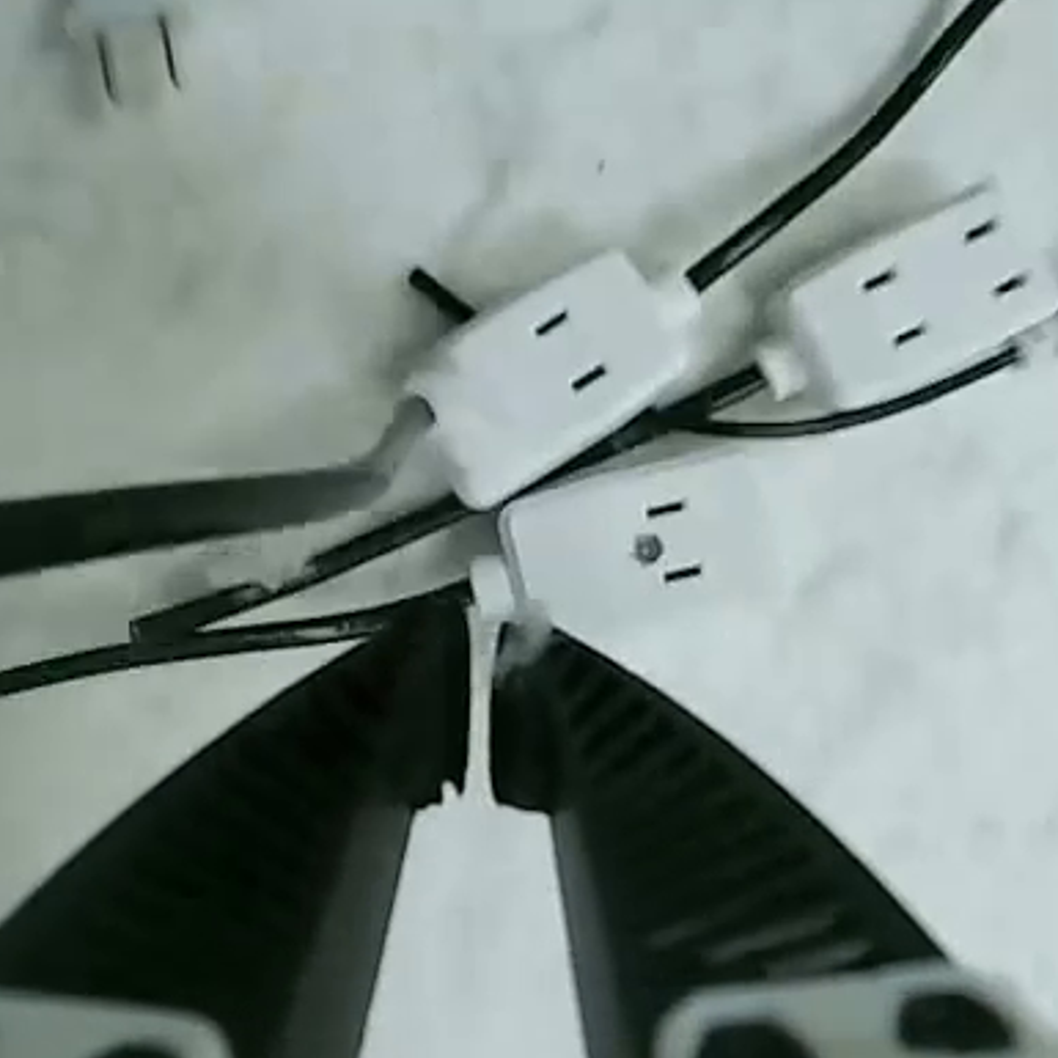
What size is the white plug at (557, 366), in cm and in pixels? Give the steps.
Real span ~ 5.9 cm
Edge pixels: (438, 442), (684, 286)
Apparent span = sqrt((684 - 438)**2 + (442 - 286)**2) = 291 px
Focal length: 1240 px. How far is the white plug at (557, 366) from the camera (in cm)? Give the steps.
Depth = focal length * real span / apparent span = 1240 * 5.9 / 291 = 25.1 cm
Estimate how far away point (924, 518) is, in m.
0.255
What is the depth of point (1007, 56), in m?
0.276
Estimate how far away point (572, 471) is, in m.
0.245
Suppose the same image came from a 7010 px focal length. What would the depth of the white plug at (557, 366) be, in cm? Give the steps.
Depth = focal length * real span / apparent span = 7010 * 5.9 / 291 = 142.1 cm
